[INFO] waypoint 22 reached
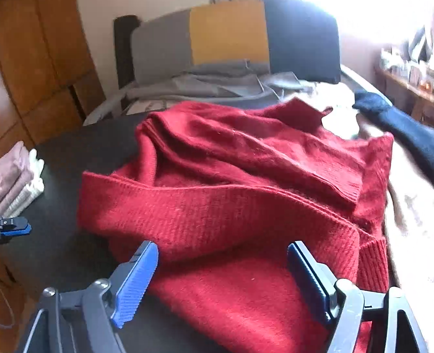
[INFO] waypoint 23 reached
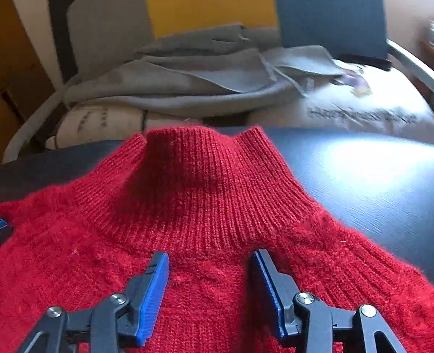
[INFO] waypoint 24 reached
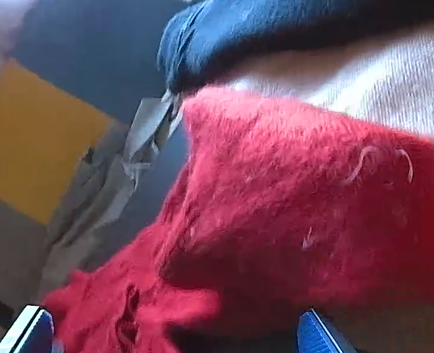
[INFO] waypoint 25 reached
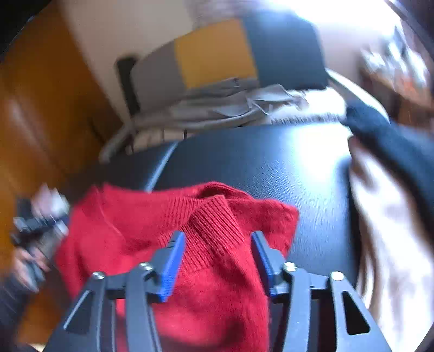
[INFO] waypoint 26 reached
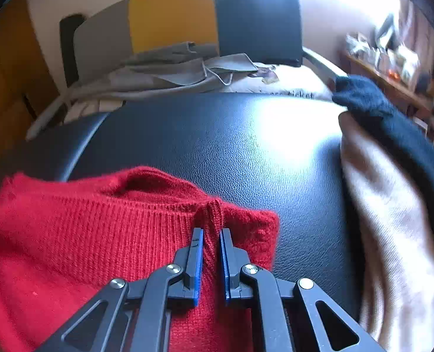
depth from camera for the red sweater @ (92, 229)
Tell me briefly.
About 11.1cm from the camera.
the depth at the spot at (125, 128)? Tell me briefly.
Roughly 24.6cm.
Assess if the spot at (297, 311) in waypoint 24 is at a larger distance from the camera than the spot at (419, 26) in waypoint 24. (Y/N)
Y
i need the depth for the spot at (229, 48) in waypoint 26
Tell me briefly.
That's 60.4cm.
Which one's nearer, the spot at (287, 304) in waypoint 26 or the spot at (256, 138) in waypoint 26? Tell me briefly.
The spot at (287, 304) in waypoint 26, it seems.
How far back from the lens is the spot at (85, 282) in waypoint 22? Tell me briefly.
Approximately 19.1cm.
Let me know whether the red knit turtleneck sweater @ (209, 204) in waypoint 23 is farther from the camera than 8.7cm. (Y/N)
Y
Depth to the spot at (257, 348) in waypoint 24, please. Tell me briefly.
Somewhere near 17.3cm.
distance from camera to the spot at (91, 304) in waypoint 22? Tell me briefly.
Depth: 5.2cm.
